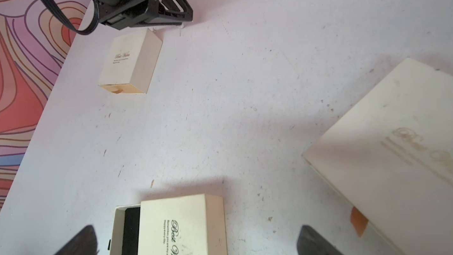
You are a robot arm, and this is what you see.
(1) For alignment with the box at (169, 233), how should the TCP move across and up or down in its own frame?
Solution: left: 26 mm, then down: 94 mm
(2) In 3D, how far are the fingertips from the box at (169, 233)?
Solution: approx 121 mm
